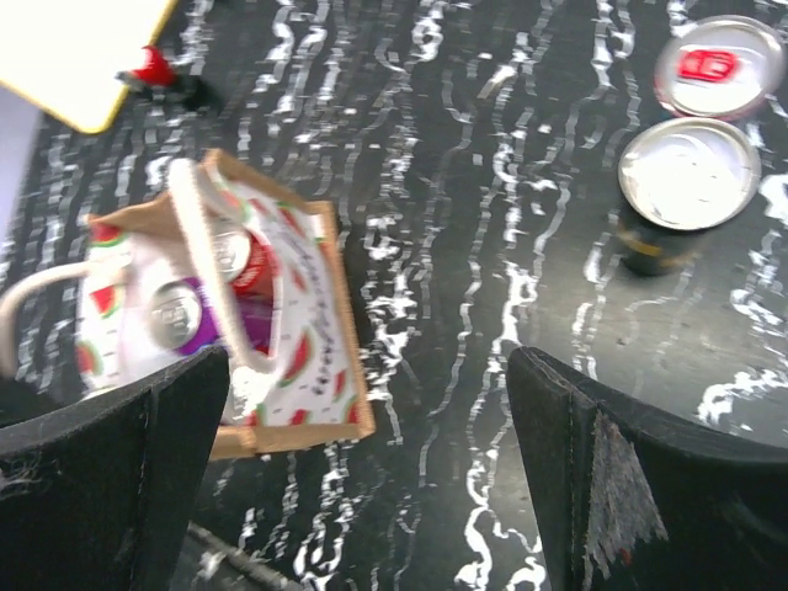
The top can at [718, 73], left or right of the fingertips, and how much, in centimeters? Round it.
Right 17 centimeters.
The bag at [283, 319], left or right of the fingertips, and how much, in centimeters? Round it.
Left 6 centimeters.
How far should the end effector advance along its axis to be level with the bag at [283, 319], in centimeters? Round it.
11 centimeters.
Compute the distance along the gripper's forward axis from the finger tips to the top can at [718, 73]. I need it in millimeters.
150 millimeters.
